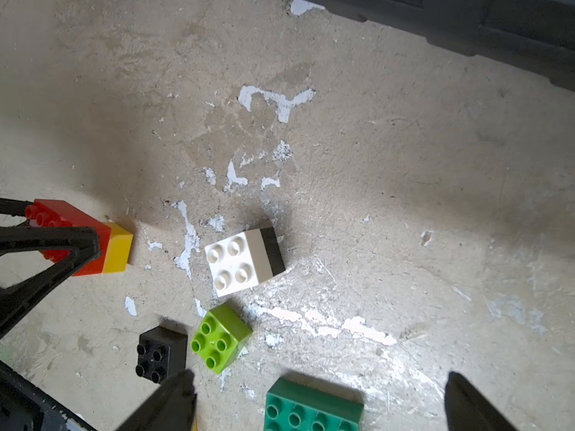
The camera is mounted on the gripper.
The giraffe at (118, 247): left or right of the hand? Left.
What is the forward (approach-axis) distance from the jaw tips to the giraffe at (118, 247)? Give it in m. 0.156 m.
